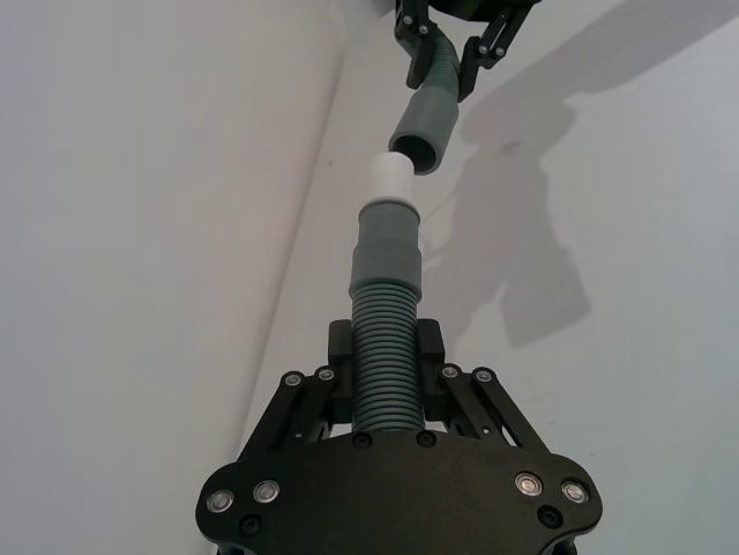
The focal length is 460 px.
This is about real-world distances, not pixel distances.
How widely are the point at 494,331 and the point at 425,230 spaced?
0.445 feet

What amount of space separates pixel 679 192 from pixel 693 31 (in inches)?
7.24

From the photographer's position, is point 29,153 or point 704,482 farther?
point 29,153

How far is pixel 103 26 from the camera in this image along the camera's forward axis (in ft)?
1.308

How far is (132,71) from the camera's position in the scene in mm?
420

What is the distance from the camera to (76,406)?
1.061ft

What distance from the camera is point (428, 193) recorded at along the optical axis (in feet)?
1.495

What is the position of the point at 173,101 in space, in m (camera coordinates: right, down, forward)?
(-0.198, -0.181, 0.459)

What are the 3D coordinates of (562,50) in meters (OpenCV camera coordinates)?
(0.207, -0.244, 0.479)

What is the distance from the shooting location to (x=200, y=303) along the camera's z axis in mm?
444

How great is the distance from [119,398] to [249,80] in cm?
39.6

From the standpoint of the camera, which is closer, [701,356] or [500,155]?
[701,356]

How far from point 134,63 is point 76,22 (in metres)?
0.052

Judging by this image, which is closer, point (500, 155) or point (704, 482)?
point (704, 482)

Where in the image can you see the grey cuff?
(427, 132)

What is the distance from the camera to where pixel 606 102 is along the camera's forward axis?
400mm

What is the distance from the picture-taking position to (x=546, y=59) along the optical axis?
485 mm

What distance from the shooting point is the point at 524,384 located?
290mm
